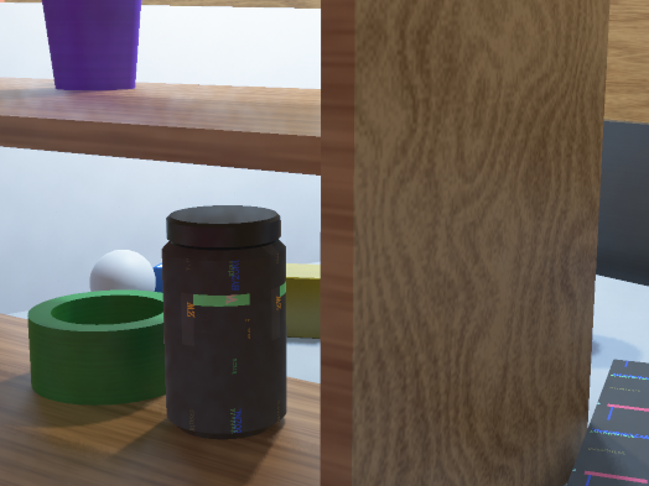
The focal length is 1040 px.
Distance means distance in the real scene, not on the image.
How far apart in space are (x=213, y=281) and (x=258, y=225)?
39 millimetres

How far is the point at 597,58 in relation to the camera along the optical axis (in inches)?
21.15

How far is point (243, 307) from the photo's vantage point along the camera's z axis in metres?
0.577

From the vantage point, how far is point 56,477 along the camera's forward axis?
545 mm

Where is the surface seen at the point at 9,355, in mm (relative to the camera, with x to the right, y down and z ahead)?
(-227, 81, 750)

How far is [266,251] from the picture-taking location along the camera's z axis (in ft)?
1.912

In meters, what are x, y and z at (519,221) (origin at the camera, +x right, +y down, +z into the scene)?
(0.089, -0.010, 0.473)

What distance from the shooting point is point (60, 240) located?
1.100 m

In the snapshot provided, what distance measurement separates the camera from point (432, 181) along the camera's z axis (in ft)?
1.299

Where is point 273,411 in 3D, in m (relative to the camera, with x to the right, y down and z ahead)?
(-0.030, 0.098, 0.602)

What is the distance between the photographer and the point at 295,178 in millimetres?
1280

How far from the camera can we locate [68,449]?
0.582 m

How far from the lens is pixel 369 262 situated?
1.189 ft
